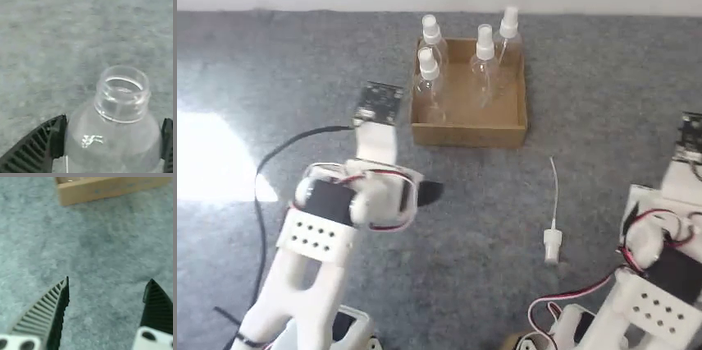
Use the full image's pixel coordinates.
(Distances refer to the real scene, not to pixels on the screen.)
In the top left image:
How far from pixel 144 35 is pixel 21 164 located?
251 mm

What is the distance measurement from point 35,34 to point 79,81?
71 mm

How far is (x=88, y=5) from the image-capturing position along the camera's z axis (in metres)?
0.31

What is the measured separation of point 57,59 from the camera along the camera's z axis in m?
0.29

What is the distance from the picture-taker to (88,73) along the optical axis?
29.0cm

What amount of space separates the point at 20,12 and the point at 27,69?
0.224ft

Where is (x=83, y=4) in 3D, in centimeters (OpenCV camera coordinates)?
(-0.4, -9.7, 31.4)

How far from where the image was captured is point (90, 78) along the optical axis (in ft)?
0.95

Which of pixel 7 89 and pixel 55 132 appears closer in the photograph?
pixel 55 132

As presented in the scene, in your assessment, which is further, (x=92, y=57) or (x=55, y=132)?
(x=92, y=57)

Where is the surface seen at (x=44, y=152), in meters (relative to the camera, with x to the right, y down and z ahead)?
(-0.017, 0.026, 0.108)

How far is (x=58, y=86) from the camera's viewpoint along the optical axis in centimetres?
28.1

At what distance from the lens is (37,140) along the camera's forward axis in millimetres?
116

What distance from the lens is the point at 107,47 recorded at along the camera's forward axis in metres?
0.30

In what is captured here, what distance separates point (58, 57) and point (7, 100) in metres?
0.07

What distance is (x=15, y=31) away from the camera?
0.29 m

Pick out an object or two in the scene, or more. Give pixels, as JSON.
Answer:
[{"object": "uncapped clear bottle", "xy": [114, 144]}]
